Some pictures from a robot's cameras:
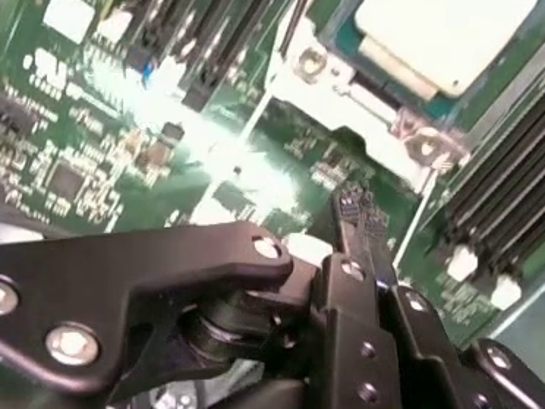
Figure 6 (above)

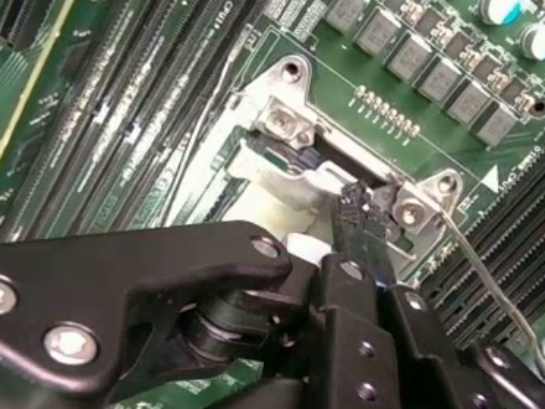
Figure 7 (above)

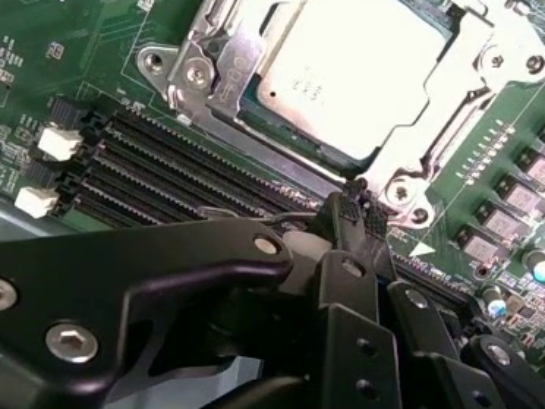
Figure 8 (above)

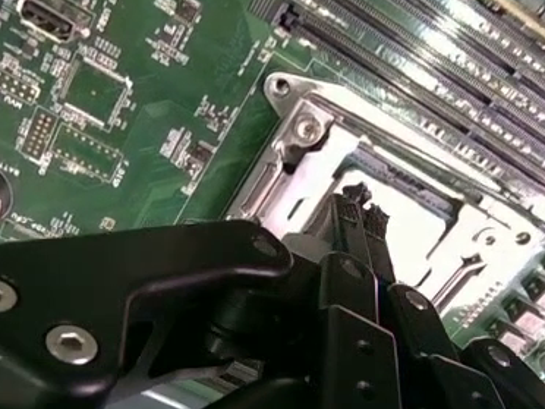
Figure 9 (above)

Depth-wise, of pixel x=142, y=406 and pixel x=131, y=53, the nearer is pixel x=131, y=53.
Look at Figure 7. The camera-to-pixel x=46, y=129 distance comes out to seventeen centimetres.
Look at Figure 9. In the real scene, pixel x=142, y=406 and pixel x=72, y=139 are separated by ten centimetres, point to point.
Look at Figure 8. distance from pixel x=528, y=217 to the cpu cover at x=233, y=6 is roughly eleven centimetres
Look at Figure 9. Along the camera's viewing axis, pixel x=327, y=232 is fifteen centimetres out.
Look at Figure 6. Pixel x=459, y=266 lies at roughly nineteen centimetres from the camera.
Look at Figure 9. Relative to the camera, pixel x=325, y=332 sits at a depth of nine centimetres.
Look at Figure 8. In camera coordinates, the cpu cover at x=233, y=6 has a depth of sixteen centimetres.
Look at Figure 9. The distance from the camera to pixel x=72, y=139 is eighteen centimetres.
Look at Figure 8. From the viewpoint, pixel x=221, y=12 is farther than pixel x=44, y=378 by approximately nine centimetres.
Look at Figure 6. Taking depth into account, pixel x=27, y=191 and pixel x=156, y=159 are five centimetres apart.
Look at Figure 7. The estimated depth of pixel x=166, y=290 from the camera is nine centimetres.
